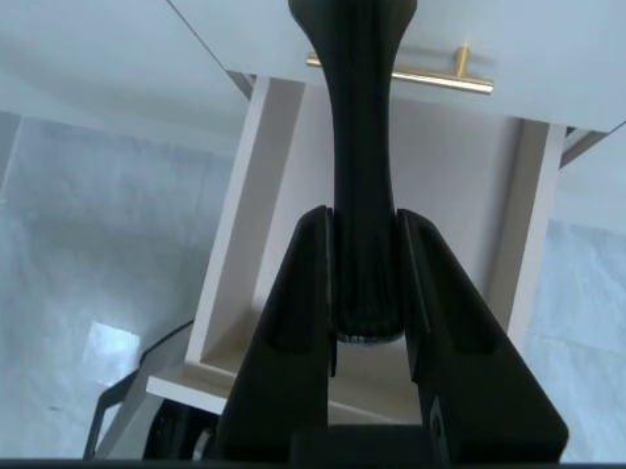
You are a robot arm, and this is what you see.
Next: pixel (554,371) or the open drawer at (251,222), which is closer to the camera? the open drawer at (251,222)
Find which of pixel (41,323) and pixel (618,388) lies farther from the camera. pixel (41,323)
Compare the depth of pixel (220,287) and pixel (58,168). Which is farther? pixel (58,168)
Please compute the straight-line distance between the open drawer at (251,222) and pixel (220,287). Roughly is fine. Write numbers in words. ninety-nine millimetres
Range to pixel (48,350)? Roughly is fine. Write numbers in words. one thousand one hundred thirty-one millimetres
